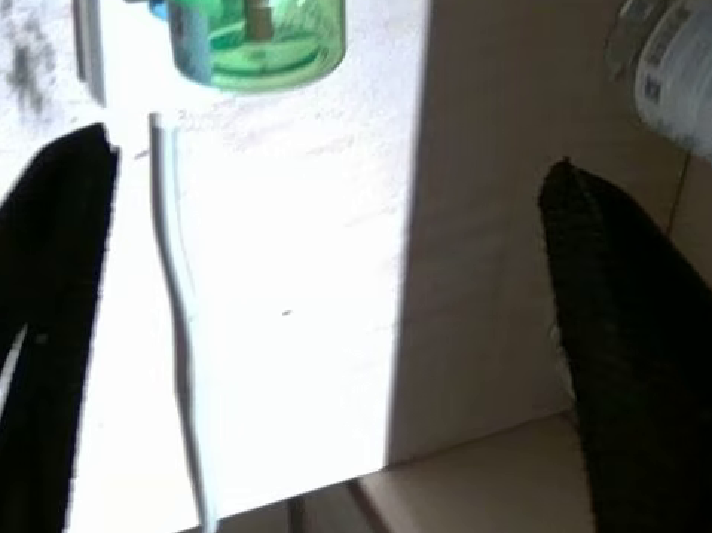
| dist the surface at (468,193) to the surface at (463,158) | 0.8 inches |
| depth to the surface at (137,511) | 17.4 inches |
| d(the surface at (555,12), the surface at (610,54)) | 1.4 inches |
